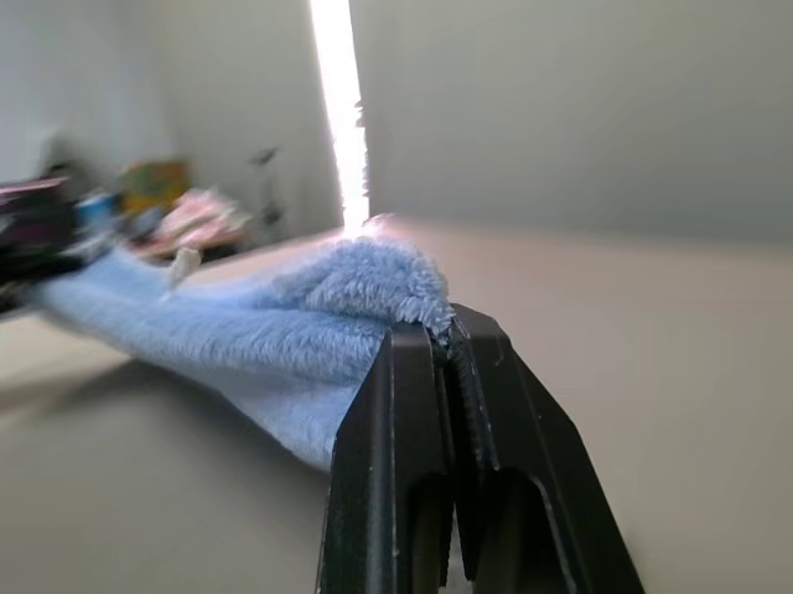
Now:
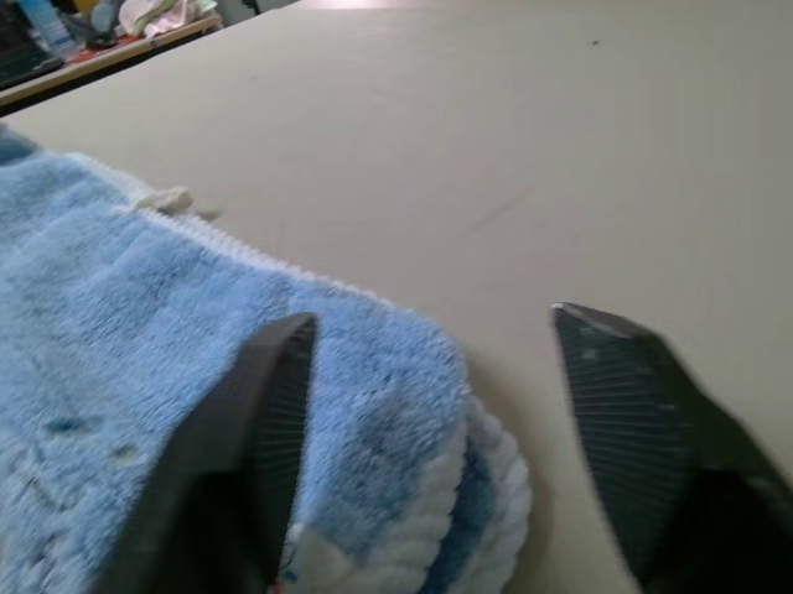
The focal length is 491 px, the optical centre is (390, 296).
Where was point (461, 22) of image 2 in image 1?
[470, 271]
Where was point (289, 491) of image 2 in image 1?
on the gripper
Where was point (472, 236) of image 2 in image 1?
hidden
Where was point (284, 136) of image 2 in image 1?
hidden
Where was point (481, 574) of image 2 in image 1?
out of view
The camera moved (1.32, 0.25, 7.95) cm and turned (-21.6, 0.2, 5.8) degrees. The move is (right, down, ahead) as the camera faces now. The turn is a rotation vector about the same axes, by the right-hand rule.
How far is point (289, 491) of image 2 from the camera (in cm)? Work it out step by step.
Same point in image 1: it moves with the camera, so can't triangulate
Estimated depth: about 7.7 cm
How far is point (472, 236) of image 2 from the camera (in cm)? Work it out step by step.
Same point in image 1: hidden, so can't triangulate
Estimated depth: about 18.6 cm
